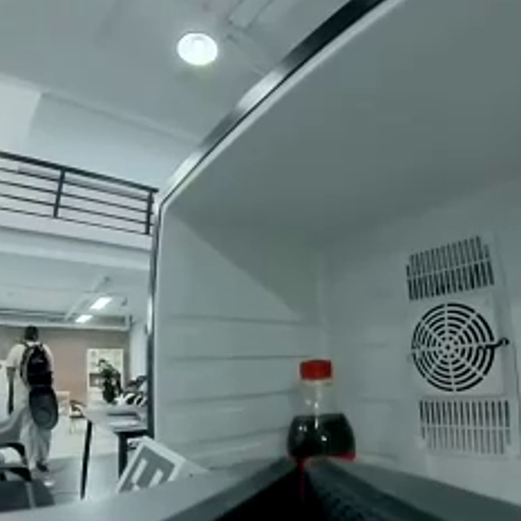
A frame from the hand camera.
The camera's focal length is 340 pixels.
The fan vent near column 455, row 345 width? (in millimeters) 84 mm
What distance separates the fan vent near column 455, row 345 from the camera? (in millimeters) 305 mm
